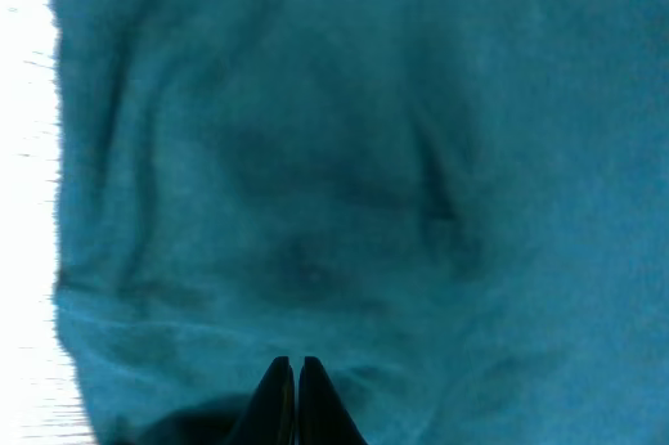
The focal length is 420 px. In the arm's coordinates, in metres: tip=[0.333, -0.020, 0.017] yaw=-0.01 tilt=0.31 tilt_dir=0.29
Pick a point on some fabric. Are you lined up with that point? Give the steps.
Fabric: at (386, 181)
Spot straight below the gripper: (264, 305)
Offset right in the image ≈ 0.037 m
Offset up in the image ≈ 0.035 m
Image right, in the arm's axes = (cos(yaw), sin(yaw)) = (cos(-0.01), sin(-0.01)) = (1.000, -0.010)
Image up, in the arm's axes = (-sin(yaw), cos(yaw)) = (0.010, 1.000)
Move = offset right · image right + offset up · image up = 0.037 · (1.000, -0.010) + 0.035 · (0.010, 1.000) = (0.037, 0.035) m
New position = tip + move = (0.333, -0.020) + (0.037, 0.035) = (0.370, 0.015) m
Length of the move = √(0.037² + 0.035²) = 0.051 m
Lined up (within 0.02 m)? 0.051 ≥ 0.02, so no
